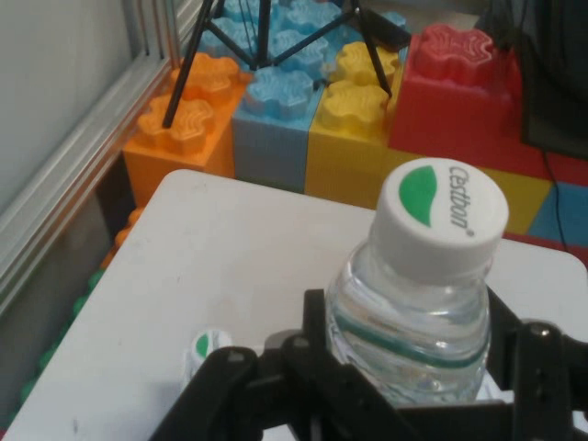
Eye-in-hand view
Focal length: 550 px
Question: Depth reading at the point at <286, 323>?
1) 967 mm 2) 653 mm 3) 441 mm
Answer: 2

Question: What depth would a depth sensor at the camera report for the point at <285, 65>?
1) 741 mm 2) 1122 mm
Answer: 2

Question: I need the actual distance from the point at <209, 99> to the point at <367, 180>, not the on-screen one.
1) 343 mm 2) 578 mm
Answer: 1

Question: Give me the range from the camera to the point at <39, 160>.
1) 872 mm 2) 1497 mm 3) 508 mm
Answer: 1

Question: Is the point at <209, 99> less than 800 mm away from where the picture was taken?
1) Yes 2) No
Answer: 2

Question: what is distance of the point at <433, 85> to the camera
1) 438 mm 2) 903 mm 3) 1860 mm 4) 3833 mm
Answer: 2

